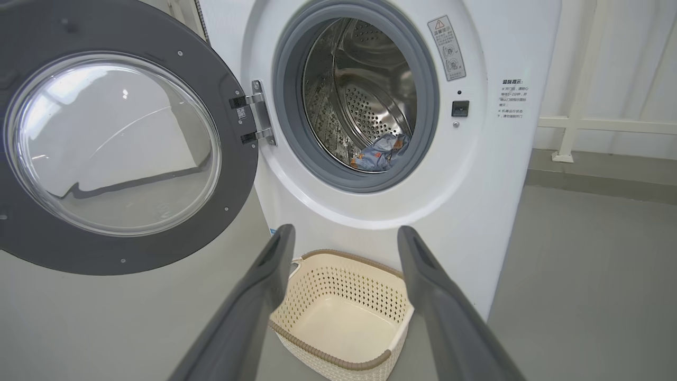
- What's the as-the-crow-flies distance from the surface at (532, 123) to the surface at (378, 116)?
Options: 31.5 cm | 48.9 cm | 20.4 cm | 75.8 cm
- 48.9 cm
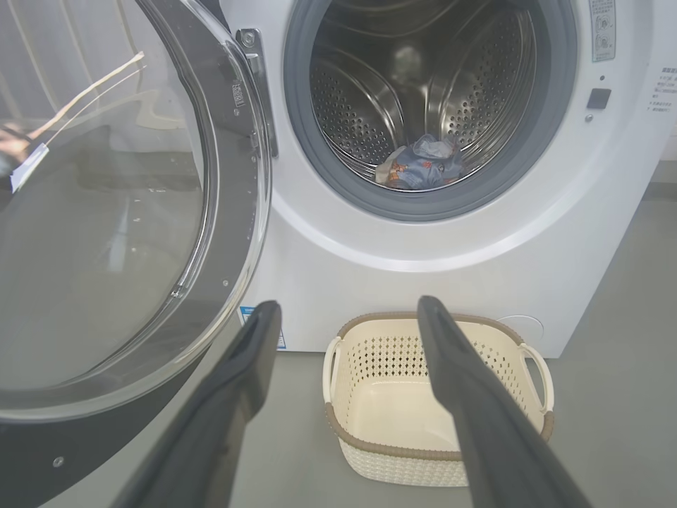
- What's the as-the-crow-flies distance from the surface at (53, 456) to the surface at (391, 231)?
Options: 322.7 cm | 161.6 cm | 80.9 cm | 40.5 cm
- 40.5 cm
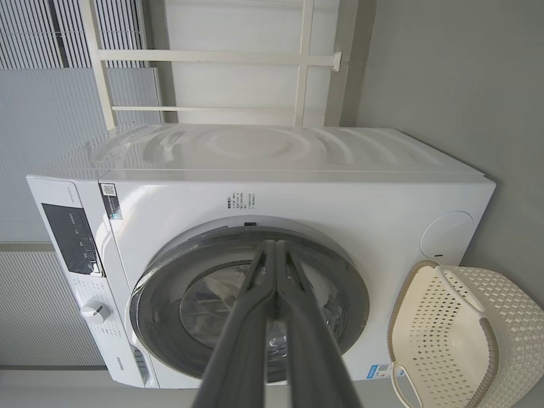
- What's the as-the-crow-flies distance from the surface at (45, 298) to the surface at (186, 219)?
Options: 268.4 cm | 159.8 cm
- 159.8 cm
